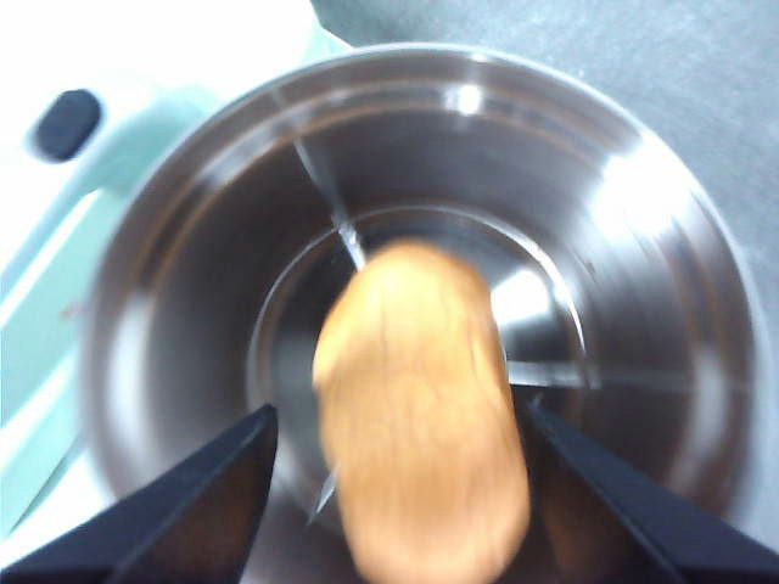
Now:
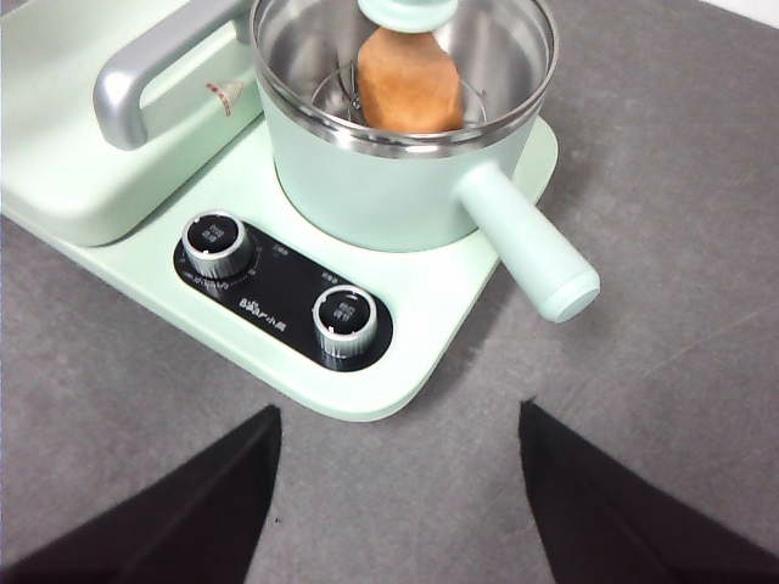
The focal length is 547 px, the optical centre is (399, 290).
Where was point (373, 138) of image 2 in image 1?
out of view
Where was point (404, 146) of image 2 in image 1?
out of view
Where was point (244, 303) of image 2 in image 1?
out of view
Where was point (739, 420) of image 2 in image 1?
out of view
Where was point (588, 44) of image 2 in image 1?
out of view
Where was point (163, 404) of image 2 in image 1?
out of view
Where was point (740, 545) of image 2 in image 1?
on the gripper
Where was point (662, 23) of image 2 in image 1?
out of view
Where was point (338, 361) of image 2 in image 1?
out of view
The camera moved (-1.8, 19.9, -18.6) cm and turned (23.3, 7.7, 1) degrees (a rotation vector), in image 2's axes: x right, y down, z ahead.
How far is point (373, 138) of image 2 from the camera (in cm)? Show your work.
Same point in image 1: out of view, so can't triangulate
Depth by eye ≈ 24.9 cm
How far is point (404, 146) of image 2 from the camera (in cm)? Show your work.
Same point in image 1: out of view, so can't triangulate
Depth by eye ≈ 25.1 cm
